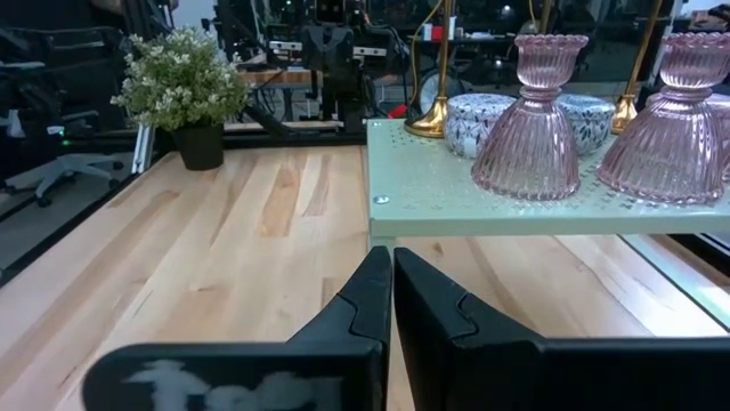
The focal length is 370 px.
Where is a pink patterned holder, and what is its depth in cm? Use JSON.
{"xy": [526, 164], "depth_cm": 22.6}
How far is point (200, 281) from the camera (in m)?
0.373
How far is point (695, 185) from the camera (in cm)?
21.7
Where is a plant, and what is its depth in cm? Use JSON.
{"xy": [184, 87], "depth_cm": 53.4}
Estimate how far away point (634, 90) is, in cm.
34.9
